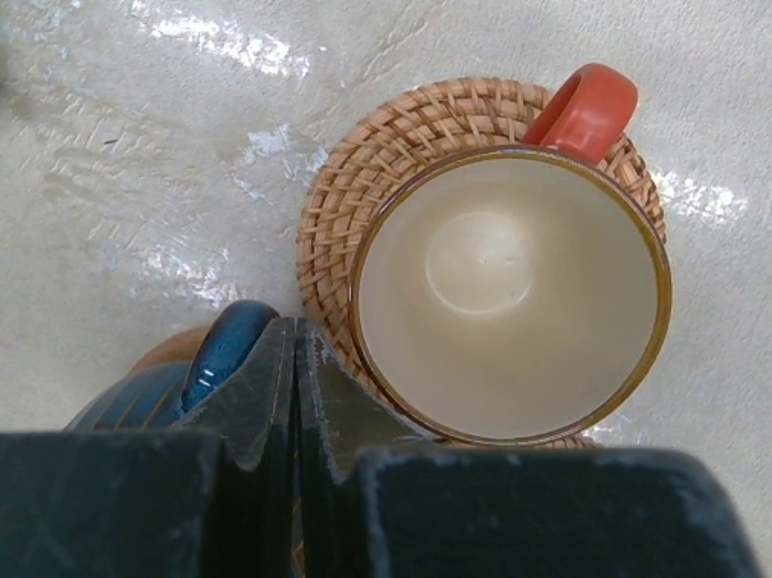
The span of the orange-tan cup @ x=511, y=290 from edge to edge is 0.06 meters.
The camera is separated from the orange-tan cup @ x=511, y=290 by 0.17 meters.
